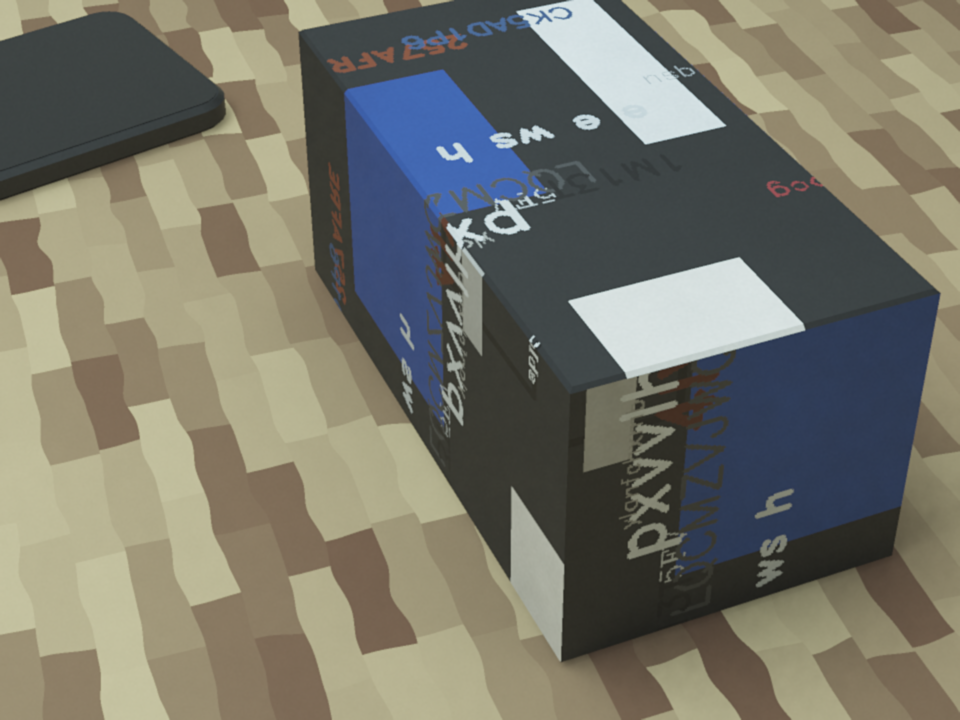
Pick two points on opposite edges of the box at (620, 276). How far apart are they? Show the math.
True size ≈ 10.0 cm
Edges: (404, 412), (800, 165)
Apparent size = sqrt((800 - 404)^2 + (412 - 165)^2) = 467 px
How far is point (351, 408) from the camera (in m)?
0.397
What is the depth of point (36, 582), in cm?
35.4
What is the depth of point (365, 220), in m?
0.386
